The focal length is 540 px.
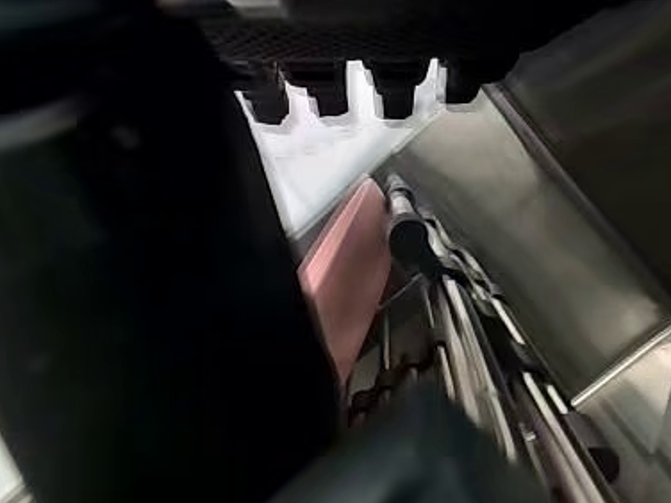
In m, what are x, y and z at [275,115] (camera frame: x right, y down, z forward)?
(-0.015, -0.034, 0.132)

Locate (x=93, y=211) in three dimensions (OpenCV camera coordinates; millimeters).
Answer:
(-23, -4, 54)

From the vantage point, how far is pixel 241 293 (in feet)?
0.211

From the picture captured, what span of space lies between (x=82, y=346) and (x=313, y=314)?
2.9cm

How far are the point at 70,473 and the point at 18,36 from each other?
0.044m

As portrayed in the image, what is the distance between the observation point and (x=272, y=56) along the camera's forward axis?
0.078m

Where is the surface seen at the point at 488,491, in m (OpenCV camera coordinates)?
(0.017, 0.027, 0.062)

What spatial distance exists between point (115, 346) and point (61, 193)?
0.055ft

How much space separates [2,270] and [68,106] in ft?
0.055

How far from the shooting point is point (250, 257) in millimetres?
65

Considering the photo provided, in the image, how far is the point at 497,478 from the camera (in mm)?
64

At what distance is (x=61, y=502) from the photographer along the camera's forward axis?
61mm

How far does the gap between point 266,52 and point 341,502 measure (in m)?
0.058

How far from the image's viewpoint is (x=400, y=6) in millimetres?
62

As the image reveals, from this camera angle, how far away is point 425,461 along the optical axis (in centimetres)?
6.3

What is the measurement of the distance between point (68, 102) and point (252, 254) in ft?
0.082

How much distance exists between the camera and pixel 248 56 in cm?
7.7

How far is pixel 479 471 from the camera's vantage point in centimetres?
6.4
